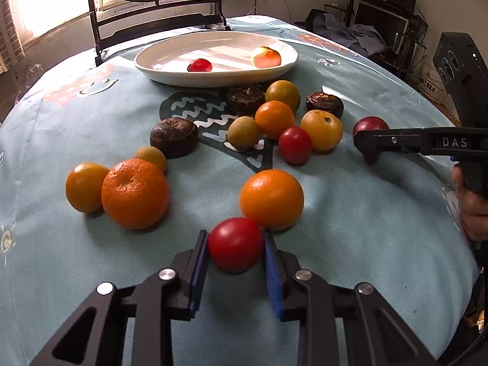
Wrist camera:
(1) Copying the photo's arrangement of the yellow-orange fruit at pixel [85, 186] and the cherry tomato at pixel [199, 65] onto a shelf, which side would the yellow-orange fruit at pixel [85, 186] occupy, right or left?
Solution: left
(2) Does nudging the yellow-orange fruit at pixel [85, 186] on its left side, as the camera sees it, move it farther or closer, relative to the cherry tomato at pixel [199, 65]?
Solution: closer
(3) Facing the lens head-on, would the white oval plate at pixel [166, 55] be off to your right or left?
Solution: right
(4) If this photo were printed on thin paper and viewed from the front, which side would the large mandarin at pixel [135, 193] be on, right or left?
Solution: left
